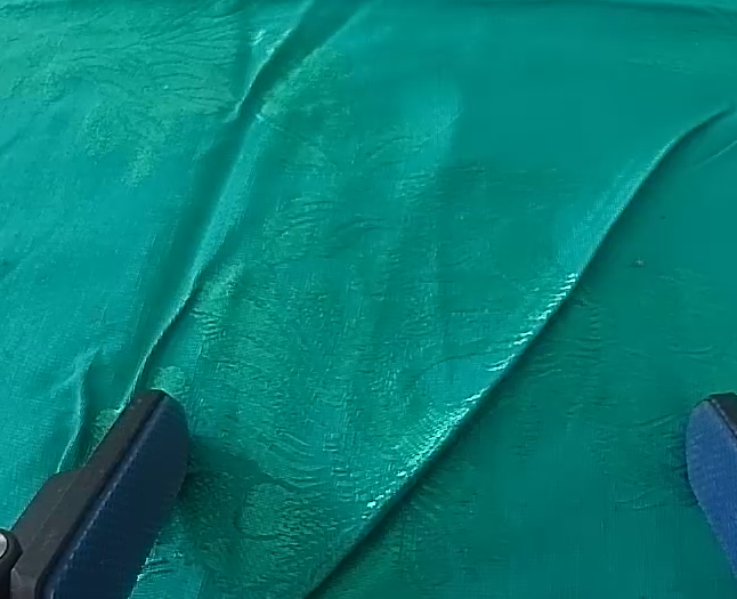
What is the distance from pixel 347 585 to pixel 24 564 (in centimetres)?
5.3

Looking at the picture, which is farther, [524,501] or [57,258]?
[57,258]

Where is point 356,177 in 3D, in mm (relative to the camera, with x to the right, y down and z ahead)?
(-3, -26, 151)

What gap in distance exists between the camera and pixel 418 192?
148 mm

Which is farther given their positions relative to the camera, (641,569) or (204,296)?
(204,296)

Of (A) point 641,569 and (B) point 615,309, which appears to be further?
(B) point 615,309

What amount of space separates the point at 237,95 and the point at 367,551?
0.369ft

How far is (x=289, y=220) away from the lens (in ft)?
0.482

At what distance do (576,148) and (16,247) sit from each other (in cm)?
13.1

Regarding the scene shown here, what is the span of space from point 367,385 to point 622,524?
0.051 meters

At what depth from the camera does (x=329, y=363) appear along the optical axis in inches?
5.09

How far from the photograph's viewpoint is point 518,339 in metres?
0.128

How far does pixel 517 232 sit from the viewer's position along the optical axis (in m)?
0.140

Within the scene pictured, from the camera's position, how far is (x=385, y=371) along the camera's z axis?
12.8 centimetres

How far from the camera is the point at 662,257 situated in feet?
0.439

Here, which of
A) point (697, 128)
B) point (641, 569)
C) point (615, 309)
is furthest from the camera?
point (697, 128)

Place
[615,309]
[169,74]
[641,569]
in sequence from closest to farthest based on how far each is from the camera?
[641,569]
[615,309]
[169,74]

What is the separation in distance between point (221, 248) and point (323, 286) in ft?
0.080

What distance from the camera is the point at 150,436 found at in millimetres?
105

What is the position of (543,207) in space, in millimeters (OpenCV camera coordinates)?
(37, -19, 143)

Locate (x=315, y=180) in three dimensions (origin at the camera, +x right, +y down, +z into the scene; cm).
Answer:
(-1.2, -2.6, 15.2)

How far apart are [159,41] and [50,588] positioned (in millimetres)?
155

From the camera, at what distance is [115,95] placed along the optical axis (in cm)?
17.3
